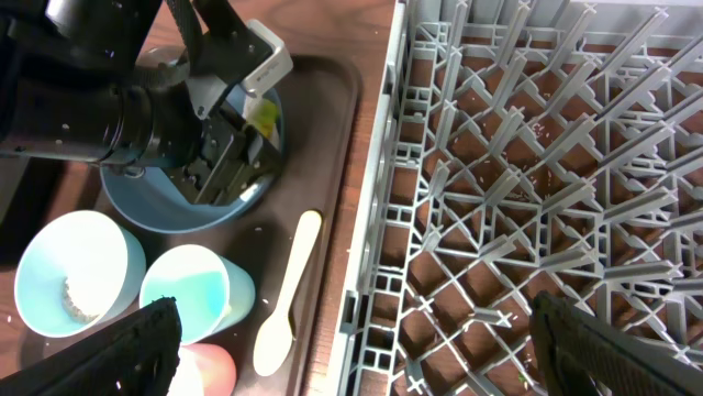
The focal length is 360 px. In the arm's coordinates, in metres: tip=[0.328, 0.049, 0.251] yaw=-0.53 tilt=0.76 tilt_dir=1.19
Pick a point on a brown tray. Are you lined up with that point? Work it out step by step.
Brown tray: pixel (319, 89)
Where the gripper would land if it went straight down: (386, 319)
Offset right in the image: about -0.072 m
Offset up in the image: about 0.253 m
Image right, in the arm's axes = (cos(yaw), sin(yaw)) = (cos(-0.53), sin(-0.53)) = (0.863, -0.506)
Image up, in the arm's axes = (-sin(yaw), cos(yaw)) = (0.506, 0.863)
Move = offset right * image right + offset up * image up = -0.072 * (0.863, -0.506) + 0.253 * (0.506, 0.863) = (0.066, 0.255) m
Target = tip + move = (0.328, 0.049) + (0.066, 0.255) = (0.394, 0.304) m
Length of the move = sqrt(0.066^2 + 0.255^2) = 0.263 m
Lined up (within 0.02 m)? 0.263 >= 0.02, so no
